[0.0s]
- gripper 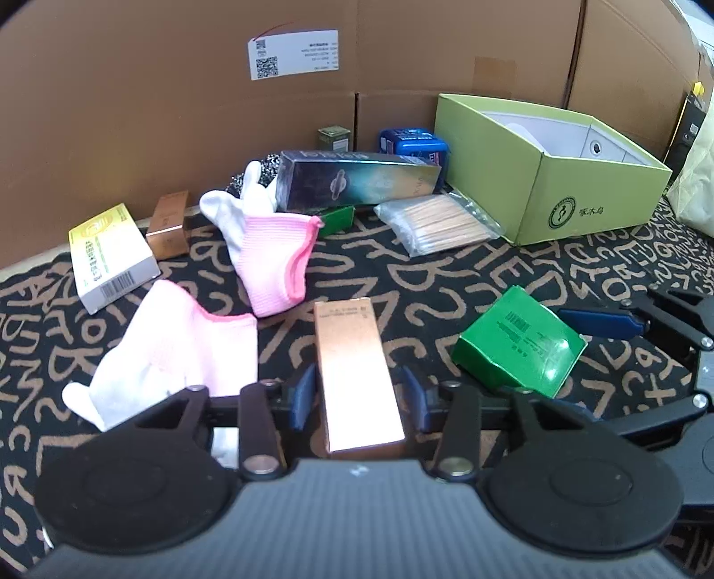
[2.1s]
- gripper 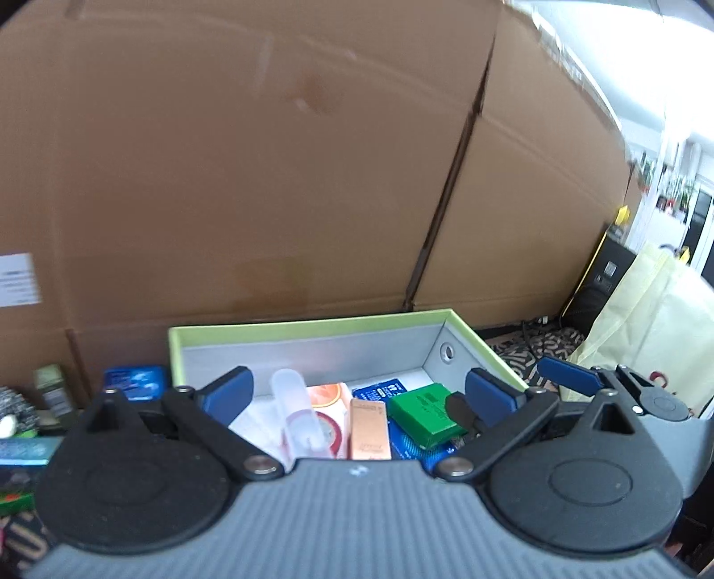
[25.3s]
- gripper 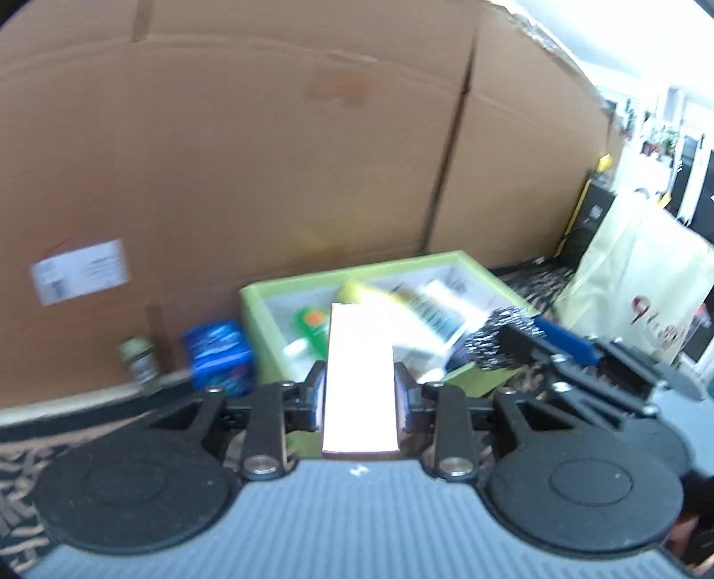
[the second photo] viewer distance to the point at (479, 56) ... 23.8 cm
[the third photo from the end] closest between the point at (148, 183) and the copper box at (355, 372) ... The copper box at (355, 372)
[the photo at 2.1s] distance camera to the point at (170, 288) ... 21.5 cm
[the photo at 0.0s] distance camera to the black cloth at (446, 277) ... 22.8 cm
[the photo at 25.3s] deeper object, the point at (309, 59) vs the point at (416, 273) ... The point at (416, 273)
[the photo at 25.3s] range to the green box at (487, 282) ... 38.5 cm
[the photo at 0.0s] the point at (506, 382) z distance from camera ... 15.2 cm
